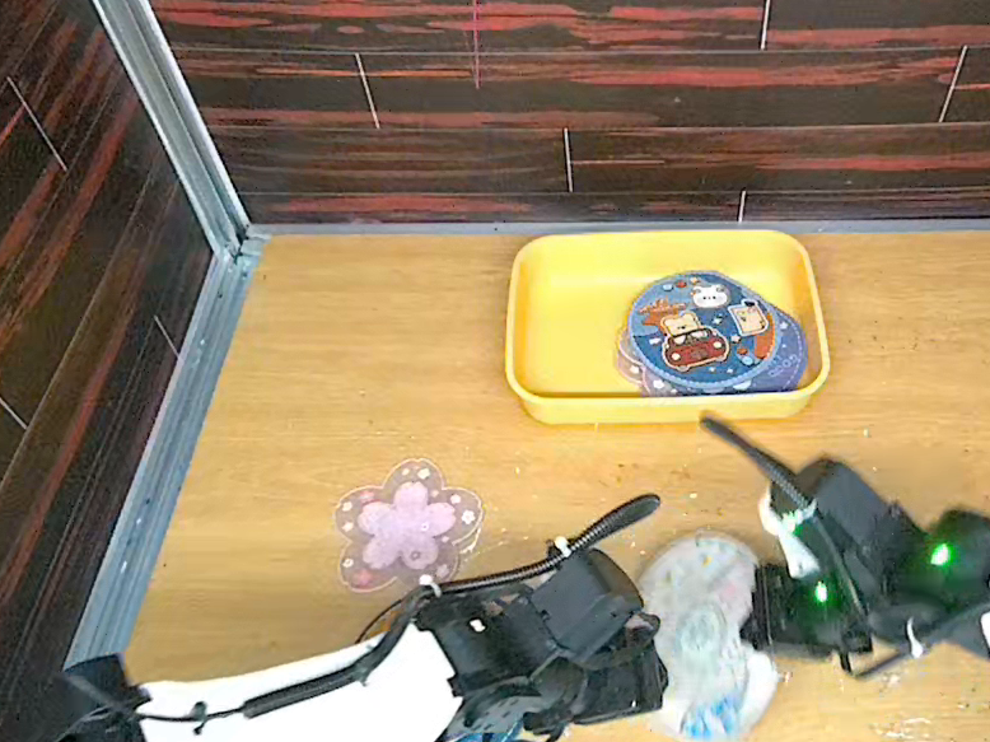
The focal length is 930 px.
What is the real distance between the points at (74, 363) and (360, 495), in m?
0.308
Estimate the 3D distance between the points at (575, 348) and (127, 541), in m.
0.524
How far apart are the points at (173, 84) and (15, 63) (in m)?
0.235
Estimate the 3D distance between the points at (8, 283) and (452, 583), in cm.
51.0
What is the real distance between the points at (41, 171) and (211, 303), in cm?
34.6
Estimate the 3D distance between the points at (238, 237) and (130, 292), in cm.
22.9
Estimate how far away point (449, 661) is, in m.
0.579
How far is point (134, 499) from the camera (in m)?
1.026
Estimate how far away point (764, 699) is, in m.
0.769
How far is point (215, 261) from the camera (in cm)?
124.2
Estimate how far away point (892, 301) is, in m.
1.147
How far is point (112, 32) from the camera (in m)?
0.992
